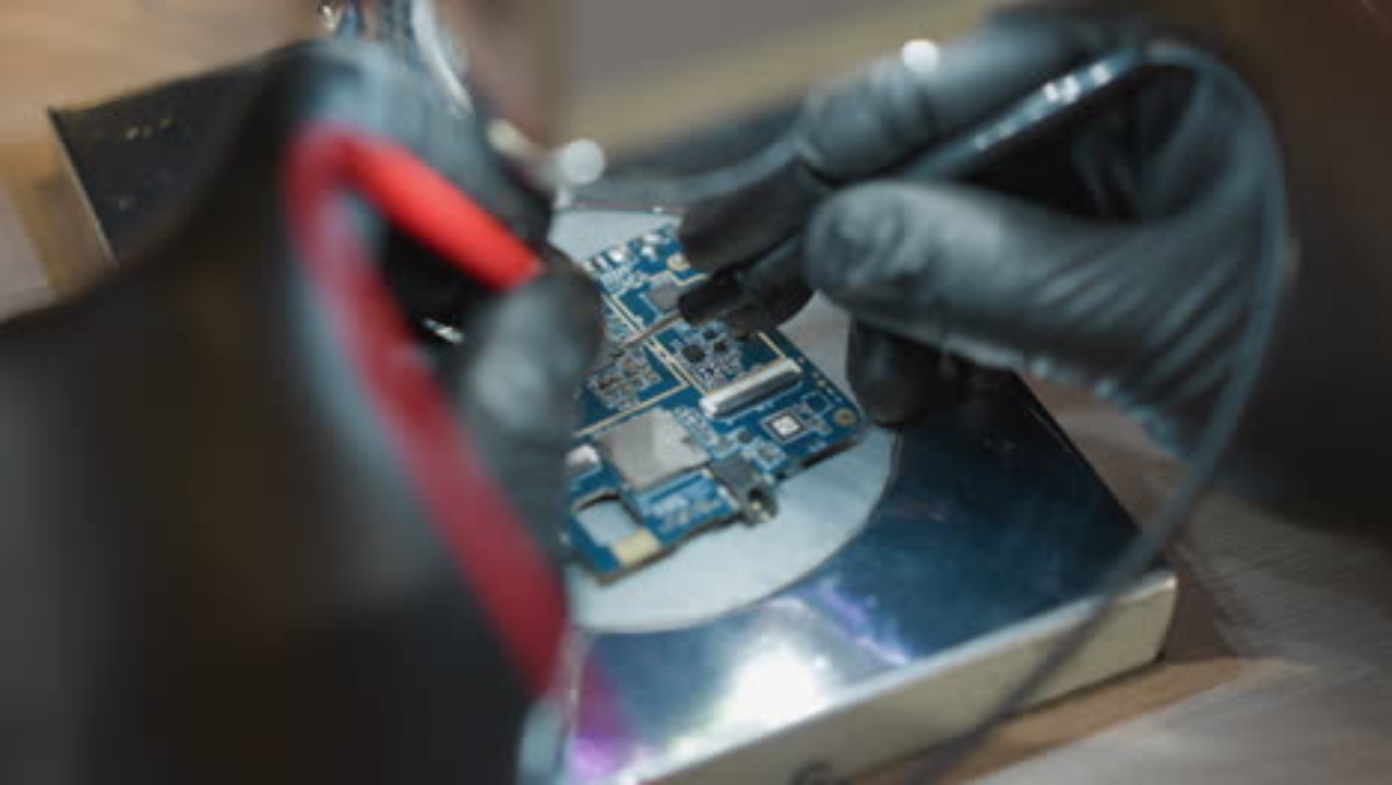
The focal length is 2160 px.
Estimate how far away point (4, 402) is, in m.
0.41
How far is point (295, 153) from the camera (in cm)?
40.0
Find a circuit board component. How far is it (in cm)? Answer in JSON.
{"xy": [685, 417], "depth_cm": 49.2}
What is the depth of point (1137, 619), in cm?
46.3
